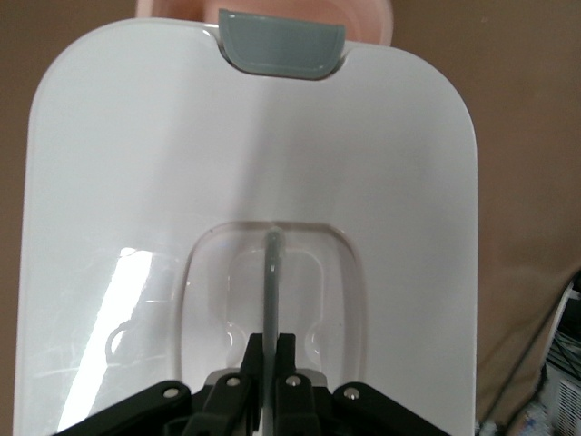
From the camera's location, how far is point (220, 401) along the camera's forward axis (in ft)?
0.341

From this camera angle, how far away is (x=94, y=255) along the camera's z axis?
158 millimetres

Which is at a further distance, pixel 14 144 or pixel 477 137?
pixel 477 137

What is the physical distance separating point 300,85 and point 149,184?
0.287 feet

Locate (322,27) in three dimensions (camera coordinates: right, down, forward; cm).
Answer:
(1.4, -9.2, 16.6)

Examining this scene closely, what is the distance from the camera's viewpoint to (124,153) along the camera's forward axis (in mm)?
161

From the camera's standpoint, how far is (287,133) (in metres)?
0.178

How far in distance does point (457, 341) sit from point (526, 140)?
0.531 meters

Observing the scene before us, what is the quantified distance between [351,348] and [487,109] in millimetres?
512

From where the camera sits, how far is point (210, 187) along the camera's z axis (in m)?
0.177

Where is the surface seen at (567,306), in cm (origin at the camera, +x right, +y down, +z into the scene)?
(52.7, 16.2, 66.9)

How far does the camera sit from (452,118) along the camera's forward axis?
178 mm

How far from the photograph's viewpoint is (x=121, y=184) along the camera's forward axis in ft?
0.530

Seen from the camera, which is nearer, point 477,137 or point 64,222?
point 64,222

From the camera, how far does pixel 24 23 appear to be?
38.9 centimetres

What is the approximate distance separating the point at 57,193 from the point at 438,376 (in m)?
0.204

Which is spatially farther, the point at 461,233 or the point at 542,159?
the point at 542,159
